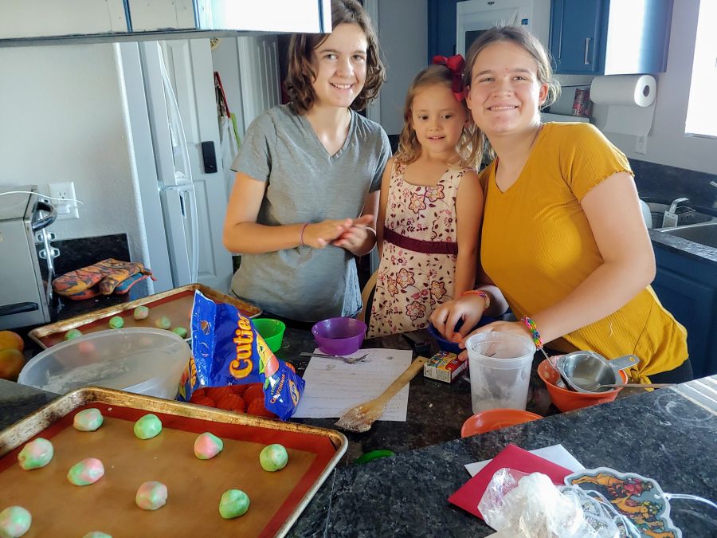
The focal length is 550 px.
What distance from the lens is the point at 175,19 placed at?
54cm

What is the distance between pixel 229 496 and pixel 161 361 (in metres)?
0.53

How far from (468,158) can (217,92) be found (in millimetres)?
2636

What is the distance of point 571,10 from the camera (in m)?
2.83

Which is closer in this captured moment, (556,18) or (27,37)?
(27,37)

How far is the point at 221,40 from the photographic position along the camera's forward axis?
367cm

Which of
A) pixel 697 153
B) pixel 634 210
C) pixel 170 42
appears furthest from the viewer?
pixel 170 42

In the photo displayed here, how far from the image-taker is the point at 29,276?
1.46 metres

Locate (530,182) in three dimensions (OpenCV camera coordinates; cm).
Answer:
(39, -20, 124)

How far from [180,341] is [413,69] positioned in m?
3.57

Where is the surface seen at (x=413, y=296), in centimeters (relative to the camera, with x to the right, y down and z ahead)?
(16, 8, 163)

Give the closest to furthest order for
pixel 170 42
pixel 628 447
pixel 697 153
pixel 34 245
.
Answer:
pixel 628 447
pixel 34 245
pixel 697 153
pixel 170 42

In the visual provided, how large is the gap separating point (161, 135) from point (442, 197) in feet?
5.39

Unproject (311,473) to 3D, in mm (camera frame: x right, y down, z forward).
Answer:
(-56, 242, 650)

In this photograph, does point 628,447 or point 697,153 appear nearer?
point 628,447

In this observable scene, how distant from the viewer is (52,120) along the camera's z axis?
1.79m

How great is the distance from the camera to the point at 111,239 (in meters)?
1.92

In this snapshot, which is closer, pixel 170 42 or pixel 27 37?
pixel 27 37

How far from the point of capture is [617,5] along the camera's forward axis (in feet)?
8.49

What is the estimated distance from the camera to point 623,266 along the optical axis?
42.8 inches

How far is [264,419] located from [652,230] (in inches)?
82.4

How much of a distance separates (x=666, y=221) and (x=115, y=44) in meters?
2.33

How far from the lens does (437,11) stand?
398 cm
